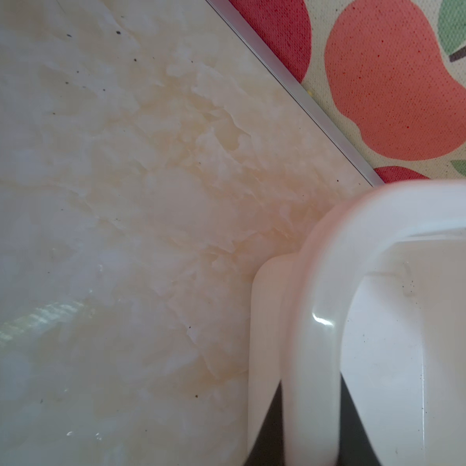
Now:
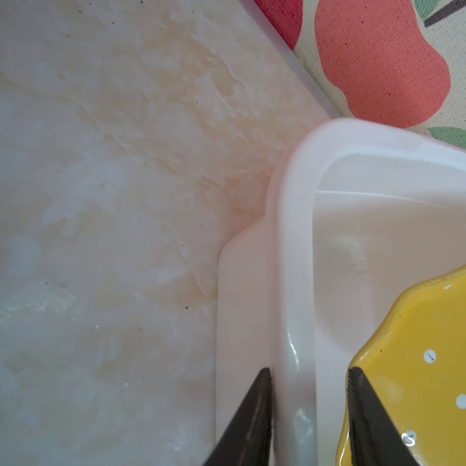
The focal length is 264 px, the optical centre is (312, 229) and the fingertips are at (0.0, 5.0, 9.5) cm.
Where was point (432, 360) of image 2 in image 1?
out of view
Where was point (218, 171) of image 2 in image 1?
[225, 236]
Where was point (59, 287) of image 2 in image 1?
[56, 401]
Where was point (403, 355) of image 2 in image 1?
out of view
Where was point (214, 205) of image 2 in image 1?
[223, 276]
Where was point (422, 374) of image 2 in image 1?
out of view
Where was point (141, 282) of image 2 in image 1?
[146, 378]
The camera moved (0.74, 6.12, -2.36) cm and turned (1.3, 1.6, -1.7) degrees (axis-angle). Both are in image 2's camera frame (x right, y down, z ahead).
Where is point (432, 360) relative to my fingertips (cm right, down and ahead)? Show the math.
Same point in image 1: out of view, so can't triangulate
Depth by eye ≈ 14.5 cm
Right of the camera ≈ 6.6 cm
Down from the camera ≈ 6.8 cm
From the fingertips = (right, down, depth) - fingertips = (6.6, 6.8, 14.5) - (0.0, 5.0, 9.5) = (6.6, 1.8, 5.0) cm
Between the fingers? no
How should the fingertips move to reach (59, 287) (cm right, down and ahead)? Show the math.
Same point in image 1: (56, 401)
Lens distortion: small
Corrected for the turn = (56, 401) rotated by (-1.3, -1.6, 1.7) degrees = (32, 407)
Parallax in y = 407 - 287 = 120 px
Pixels from centre = 407 - 229 = 178 px
Depth = (focal length × move down - pixels from centre × move ahead) / parallax = (264 × 6.12 - 178 × (-2.36)) / 120 = (1615.68 - (-420.08)) / 120 = 2035.76 / 120 = 17.0 cm
Right of the camera ≈ -16.3 cm
Down from the camera ≈ 3.5 cm
From the fingertips = (right, down, depth) - fingertips = (-16.3, 3.5, 17.0) - (0.0, 5.0, 9.5) = (-16.3, -1.5, 7.5) cm
Between the fingers? no
